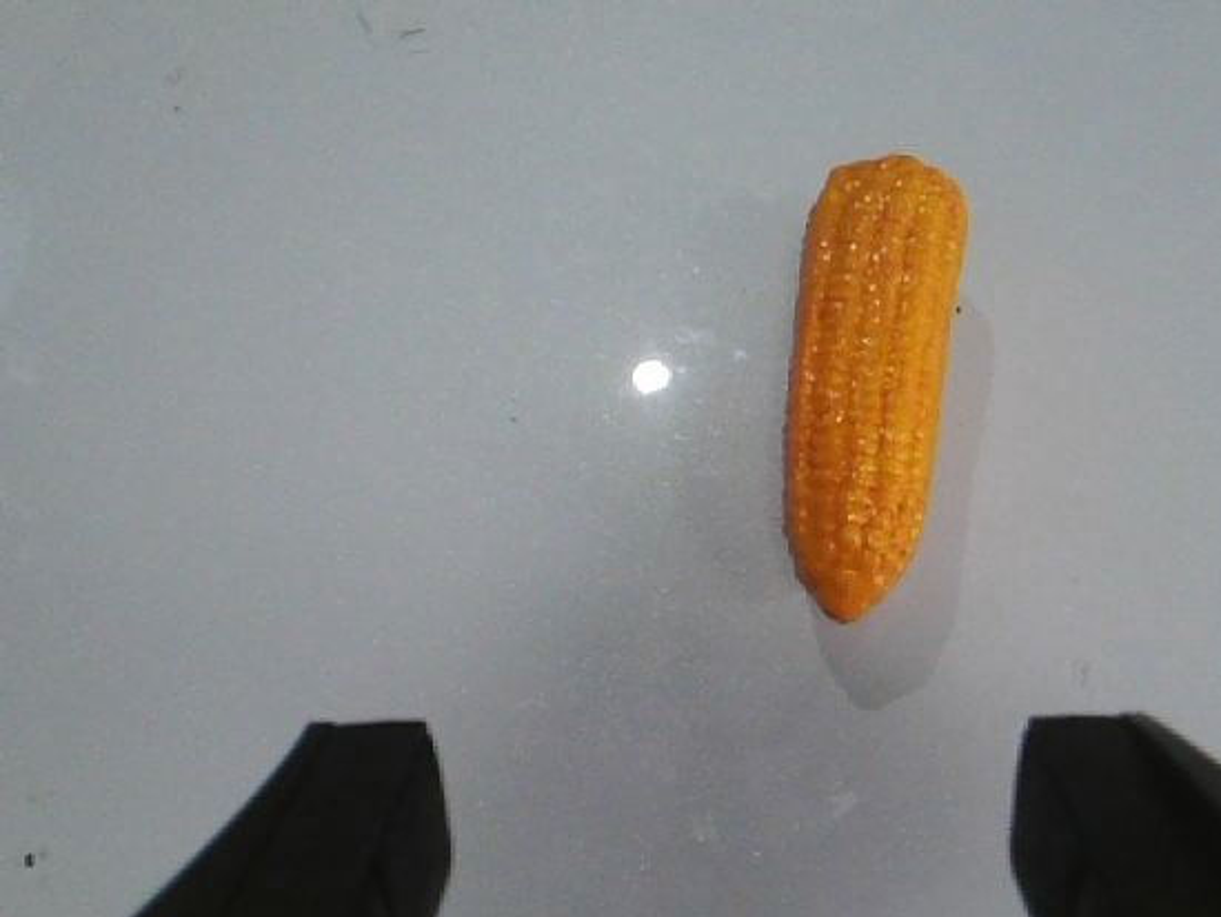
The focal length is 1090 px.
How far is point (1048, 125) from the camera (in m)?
0.360
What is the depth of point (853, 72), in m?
0.380
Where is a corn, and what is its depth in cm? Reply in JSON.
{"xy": [884, 243], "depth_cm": 29.7}
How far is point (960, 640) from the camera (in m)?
0.293
